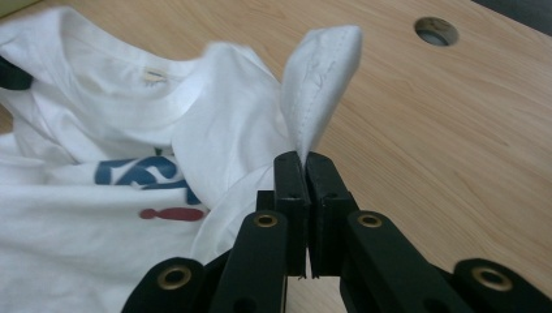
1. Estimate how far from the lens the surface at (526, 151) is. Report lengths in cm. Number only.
24.2
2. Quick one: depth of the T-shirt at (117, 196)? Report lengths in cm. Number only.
18.5
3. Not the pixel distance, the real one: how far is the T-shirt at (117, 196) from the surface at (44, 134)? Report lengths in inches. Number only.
3.3
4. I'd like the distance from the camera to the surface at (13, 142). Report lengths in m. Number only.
0.206
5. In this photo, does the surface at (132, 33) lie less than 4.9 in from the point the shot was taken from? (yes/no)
no
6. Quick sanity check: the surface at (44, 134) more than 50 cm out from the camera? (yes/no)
no
